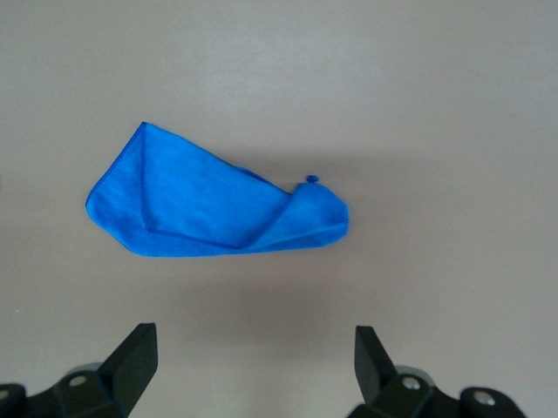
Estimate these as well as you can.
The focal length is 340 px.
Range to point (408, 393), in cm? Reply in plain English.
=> From where the picture was taken, point (408, 393) is about 9.9 centimeters away.
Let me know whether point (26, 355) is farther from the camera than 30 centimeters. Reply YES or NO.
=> YES
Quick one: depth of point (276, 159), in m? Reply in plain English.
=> Point (276, 159) sits 0.419 meters from the camera.
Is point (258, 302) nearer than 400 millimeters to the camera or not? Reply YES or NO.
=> NO
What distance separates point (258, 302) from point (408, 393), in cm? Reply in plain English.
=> Straight-line distance, point (258, 302) to point (408, 393): 39.1 centimeters.
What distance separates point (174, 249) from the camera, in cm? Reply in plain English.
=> The distance from the camera to point (174, 249) is 44.6 centimeters.
